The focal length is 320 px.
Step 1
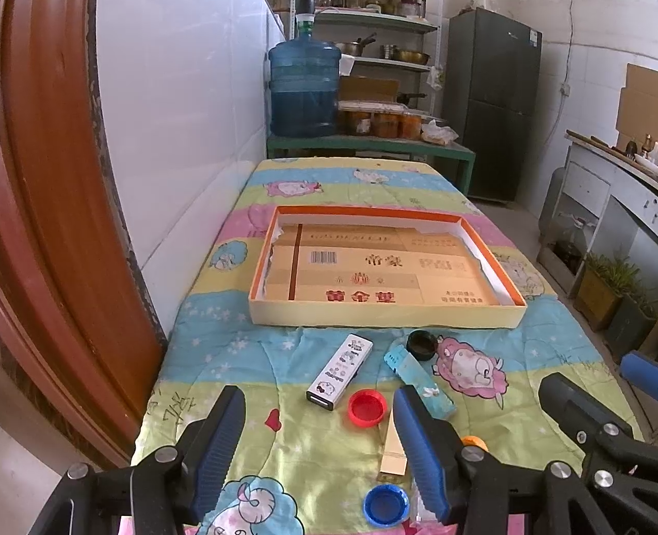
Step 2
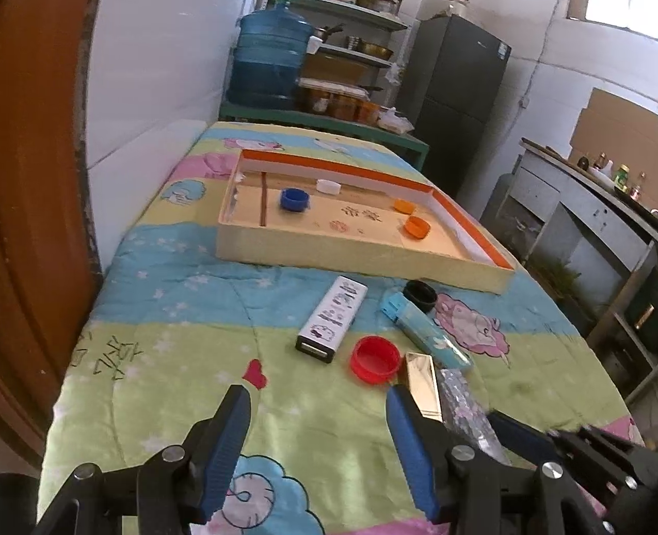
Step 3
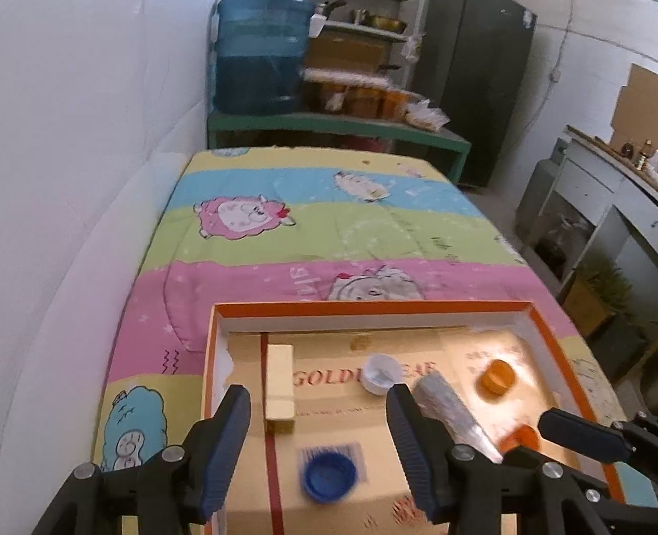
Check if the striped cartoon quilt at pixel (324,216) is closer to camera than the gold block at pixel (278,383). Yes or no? no
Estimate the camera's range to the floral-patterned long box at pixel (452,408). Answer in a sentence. The floral-patterned long box at pixel (452,408) appears at a camera distance of 18.0 centimeters.
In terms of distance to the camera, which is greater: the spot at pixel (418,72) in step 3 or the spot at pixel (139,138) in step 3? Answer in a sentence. Of the spot at pixel (418,72) in step 3 and the spot at pixel (139,138) in step 3, the one sitting further away is the spot at pixel (418,72) in step 3.
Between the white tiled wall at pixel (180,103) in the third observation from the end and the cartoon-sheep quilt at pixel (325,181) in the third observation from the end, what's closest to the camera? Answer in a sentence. Looking at the white tiled wall at pixel (180,103) in the third observation from the end and the cartoon-sheep quilt at pixel (325,181) in the third observation from the end, what sits nearer the lens is the white tiled wall.
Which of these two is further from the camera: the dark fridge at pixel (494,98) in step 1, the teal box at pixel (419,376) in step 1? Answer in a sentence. Of the dark fridge at pixel (494,98) in step 1 and the teal box at pixel (419,376) in step 1, the one with the larger depth is the dark fridge.
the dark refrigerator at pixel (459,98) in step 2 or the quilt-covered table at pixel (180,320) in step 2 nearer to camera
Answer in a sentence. Comparing the dark refrigerator at pixel (459,98) in step 2 and the quilt-covered table at pixel (180,320) in step 2, the smaller distance from the camera belongs to the quilt-covered table.
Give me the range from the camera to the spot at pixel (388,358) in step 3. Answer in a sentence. From the lens, the spot at pixel (388,358) in step 3 is about 22.1 centimeters away.
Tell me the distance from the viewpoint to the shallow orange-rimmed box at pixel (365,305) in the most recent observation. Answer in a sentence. The depth of the shallow orange-rimmed box at pixel (365,305) in the most recent observation is 23.9 centimeters.
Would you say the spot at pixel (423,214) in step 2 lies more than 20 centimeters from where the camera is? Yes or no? yes
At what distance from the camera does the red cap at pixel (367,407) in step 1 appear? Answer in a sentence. The distance between the lens and the red cap at pixel (367,407) in step 1 is 23.4 centimeters.
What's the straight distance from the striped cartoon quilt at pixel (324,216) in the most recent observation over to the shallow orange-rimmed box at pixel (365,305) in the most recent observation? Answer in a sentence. From the striped cartoon quilt at pixel (324,216) in the most recent observation to the shallow orange-rimmed box at pixel (365,305) in the most recent observation it is 18.6 centimeters.
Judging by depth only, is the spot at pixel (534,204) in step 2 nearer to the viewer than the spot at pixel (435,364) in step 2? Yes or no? no
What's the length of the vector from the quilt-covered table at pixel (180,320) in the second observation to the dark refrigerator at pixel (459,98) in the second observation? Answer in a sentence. The dark refrigerator at pixel (459,98) in the second observation lies at a distance from the quilt-covered table at pixel (180,320) in the second observation of about 235.2 centimeters.
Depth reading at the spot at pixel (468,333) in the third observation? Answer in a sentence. The spot at pixel (468,333) in the third observation has a depth from the camera of 26.9 centimeters.
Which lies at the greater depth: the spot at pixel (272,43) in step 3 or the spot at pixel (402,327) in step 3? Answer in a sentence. In terms of distance to the camera, between the spot at pixel (272,43) in step 3 and the spot at pixel (402,327) in step 3 the larger belongs to the spot at pixel (272,43) in step 3.
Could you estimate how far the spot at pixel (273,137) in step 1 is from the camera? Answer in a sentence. From the lens, the spot at pixel (273,137) in step 1 is about 109.9 centimeters away.
